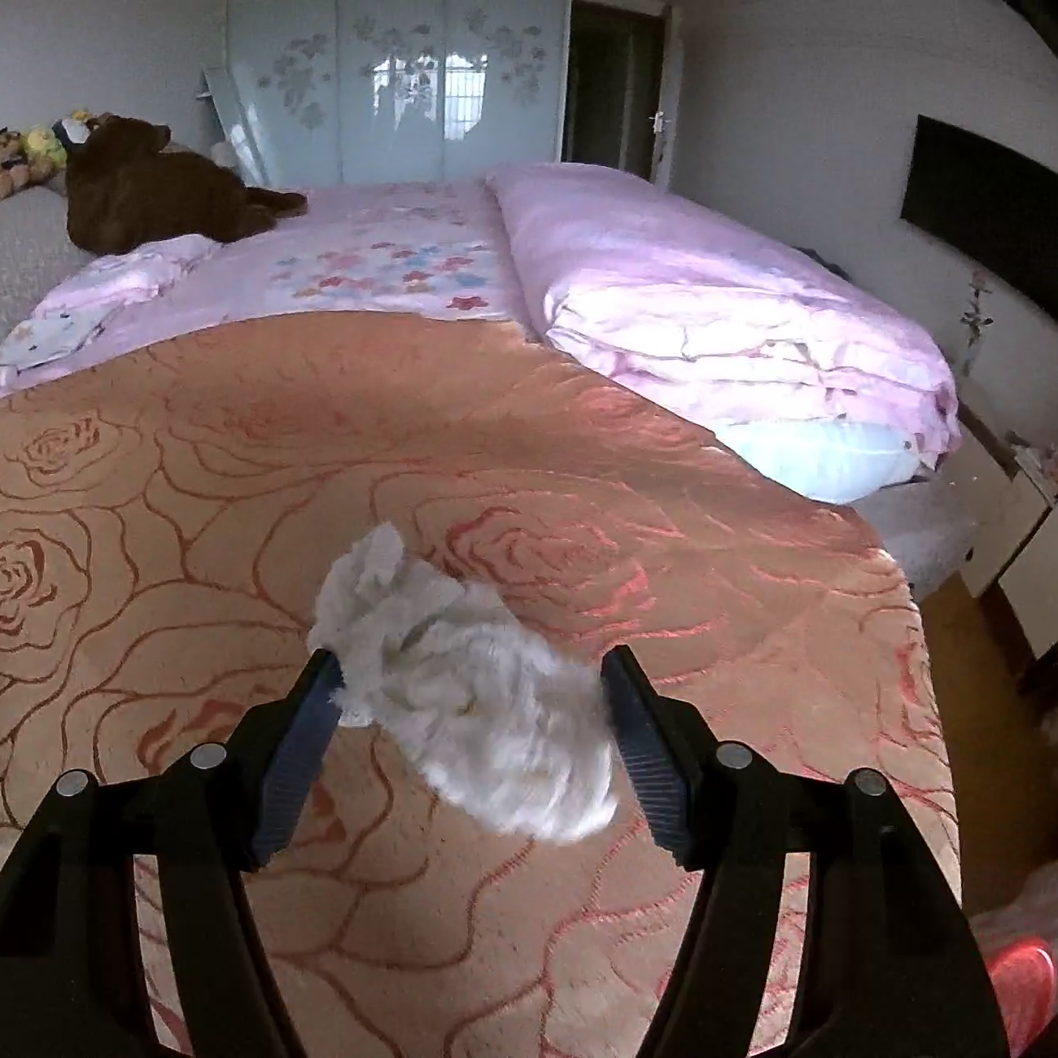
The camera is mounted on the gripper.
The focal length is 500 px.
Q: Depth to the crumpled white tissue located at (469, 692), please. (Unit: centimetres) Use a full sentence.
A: In camera coordinates, the crumpled white tissue located at (469, 692) has a depth of 9.9 centimetres.
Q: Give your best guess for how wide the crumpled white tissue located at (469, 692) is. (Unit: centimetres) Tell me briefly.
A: The crumpled white tissue located at (469, 692) measures 3.9 centimetres across.
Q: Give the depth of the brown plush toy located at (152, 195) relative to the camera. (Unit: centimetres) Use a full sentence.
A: The camera is separated from the brown plush toy located at (152, 195) by 90.7 centimetres.
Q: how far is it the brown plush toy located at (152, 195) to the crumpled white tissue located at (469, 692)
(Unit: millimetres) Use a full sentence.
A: Measured point to point, the brown plush toy located at (152, 195) and the crumpled white tissue located at (469, 692) are 1517 millimetres apart.
